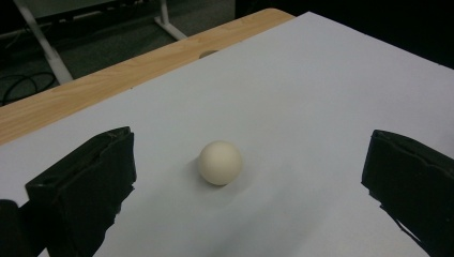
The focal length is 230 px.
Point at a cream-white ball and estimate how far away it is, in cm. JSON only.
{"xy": [220, 157], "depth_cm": 19.6}
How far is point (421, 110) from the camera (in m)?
0.30
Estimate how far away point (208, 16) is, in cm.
182.6
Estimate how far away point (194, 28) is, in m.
1.69
